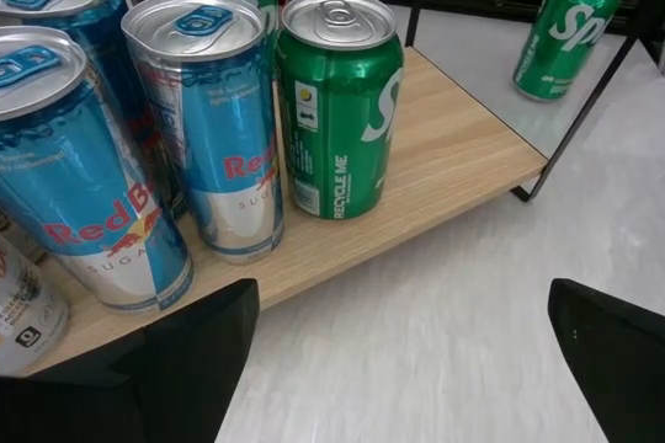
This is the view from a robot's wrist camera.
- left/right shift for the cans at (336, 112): 2.3cm to the left
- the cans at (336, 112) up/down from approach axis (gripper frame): 4.1cm up
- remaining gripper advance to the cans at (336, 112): 10.2cm
